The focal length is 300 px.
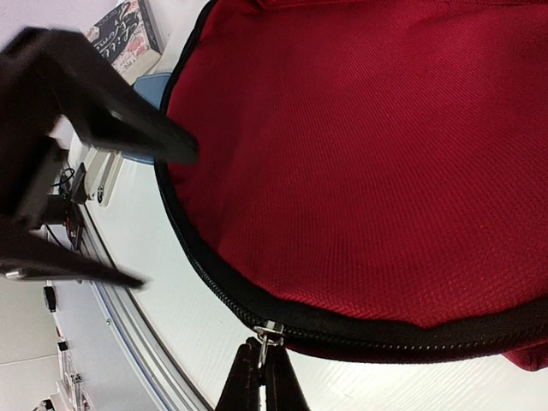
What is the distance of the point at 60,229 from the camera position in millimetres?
551

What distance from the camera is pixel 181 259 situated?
0.949 ft

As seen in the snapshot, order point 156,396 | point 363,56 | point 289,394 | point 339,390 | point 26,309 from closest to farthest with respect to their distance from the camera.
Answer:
point 289,394 < point 363,56 < point 339,390 < point 156,396 < point 26,309

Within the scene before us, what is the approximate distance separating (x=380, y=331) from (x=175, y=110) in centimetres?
17.2

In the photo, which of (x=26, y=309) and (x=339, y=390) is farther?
(x=26, y=309)

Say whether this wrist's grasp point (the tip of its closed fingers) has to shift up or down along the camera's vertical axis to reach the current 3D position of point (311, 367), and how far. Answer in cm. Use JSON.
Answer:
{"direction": "down", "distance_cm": 6.8}

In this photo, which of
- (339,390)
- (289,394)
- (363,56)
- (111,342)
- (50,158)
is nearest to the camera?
(289,394)

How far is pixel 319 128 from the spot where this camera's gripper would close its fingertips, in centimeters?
11.0

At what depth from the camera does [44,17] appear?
407mm

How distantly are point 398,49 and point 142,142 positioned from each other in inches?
5.35

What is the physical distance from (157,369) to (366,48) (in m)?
0.389

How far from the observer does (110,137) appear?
0.412 ft

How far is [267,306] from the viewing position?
0.344 ft

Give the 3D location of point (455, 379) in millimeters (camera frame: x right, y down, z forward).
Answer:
(112, 104, 131)

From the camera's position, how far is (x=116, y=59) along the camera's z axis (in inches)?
13.17

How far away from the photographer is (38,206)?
0.120 m

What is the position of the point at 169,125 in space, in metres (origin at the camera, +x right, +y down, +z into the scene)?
(-0.038, -0.031, 0.107)

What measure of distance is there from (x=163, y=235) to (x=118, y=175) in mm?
151

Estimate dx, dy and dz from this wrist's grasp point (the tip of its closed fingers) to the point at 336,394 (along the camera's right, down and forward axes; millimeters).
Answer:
(47, 84, 86)

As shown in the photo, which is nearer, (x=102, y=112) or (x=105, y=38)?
(x=102, y=112)

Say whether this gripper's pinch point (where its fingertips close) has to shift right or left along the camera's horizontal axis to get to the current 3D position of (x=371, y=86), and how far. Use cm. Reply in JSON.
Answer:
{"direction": "right", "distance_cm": 5.1}

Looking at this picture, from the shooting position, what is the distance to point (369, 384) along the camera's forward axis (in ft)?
0.543

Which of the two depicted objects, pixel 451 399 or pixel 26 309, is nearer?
pixel 451 399

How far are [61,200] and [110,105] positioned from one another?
53.4cm

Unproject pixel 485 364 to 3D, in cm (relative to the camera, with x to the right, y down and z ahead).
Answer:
(12.5, 9.1, 12.0)

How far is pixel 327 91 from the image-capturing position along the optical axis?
0.504 ft

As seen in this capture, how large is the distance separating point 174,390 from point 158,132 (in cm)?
31.5
